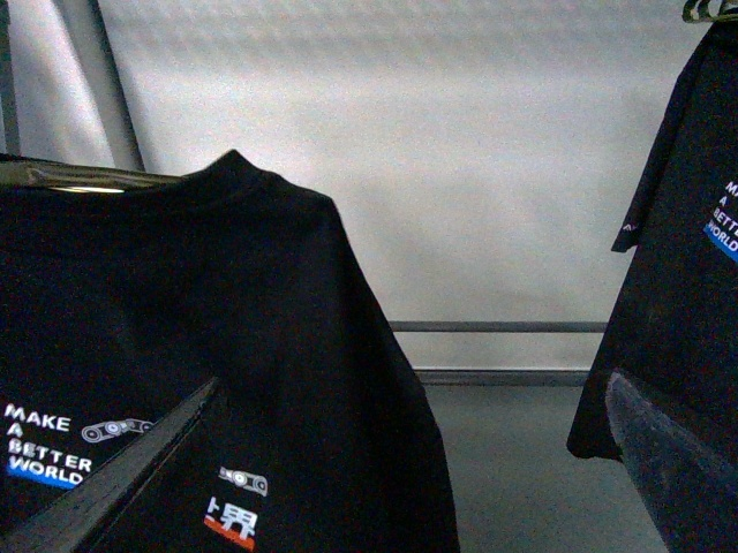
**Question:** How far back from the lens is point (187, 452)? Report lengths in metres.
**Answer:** Point (187, 452) sits about 0.081 metres away.

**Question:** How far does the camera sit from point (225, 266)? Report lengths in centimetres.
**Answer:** Estimated at 24.0 centimetres.

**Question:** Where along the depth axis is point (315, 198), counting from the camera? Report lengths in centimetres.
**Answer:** Depth: 23.5 centimetres.

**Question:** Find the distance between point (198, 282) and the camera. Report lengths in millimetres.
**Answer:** Maybe 243 millimetres.

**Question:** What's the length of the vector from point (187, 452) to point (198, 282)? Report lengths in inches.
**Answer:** My estimate is 6.9 inches.

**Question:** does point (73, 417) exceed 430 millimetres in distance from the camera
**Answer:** No.

